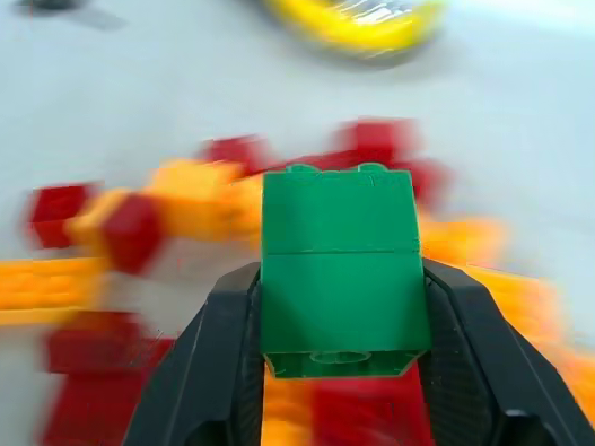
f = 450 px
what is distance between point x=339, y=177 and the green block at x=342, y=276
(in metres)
0.023 meters.
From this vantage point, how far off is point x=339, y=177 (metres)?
0.098 meters.
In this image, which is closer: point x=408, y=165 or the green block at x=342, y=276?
The green block at x=342, y=276.
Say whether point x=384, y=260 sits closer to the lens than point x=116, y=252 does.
Yes.
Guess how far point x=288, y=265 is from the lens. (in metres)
0.089 meters.
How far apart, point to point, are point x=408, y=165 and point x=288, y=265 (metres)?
0.196 meters.
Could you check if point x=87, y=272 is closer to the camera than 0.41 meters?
Yes.
